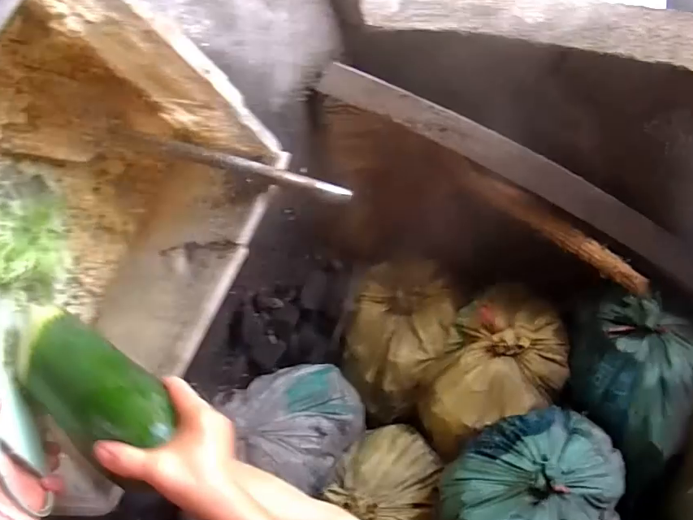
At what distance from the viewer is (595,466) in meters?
0.671

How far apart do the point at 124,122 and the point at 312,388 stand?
563 mm

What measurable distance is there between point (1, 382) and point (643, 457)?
97.5 centimetres

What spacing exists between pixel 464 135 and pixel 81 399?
2.262 feet

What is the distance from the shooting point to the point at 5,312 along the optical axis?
0.441 metres

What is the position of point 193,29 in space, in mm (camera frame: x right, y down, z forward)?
(-198, -315, 603)

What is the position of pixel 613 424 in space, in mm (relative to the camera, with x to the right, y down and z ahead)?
(488, 286, 767)

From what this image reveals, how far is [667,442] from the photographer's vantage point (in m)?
0.726

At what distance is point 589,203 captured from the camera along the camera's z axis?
0.776 meters

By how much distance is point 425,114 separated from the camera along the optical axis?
0.820 m

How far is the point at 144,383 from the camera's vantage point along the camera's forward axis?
0.386m

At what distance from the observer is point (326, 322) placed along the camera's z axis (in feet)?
3.408

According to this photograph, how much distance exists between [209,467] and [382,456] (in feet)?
1.985

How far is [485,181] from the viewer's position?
0.920m

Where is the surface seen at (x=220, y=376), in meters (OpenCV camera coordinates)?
(-0.229, 0.216, 0.884)

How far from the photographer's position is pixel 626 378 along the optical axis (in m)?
0.786
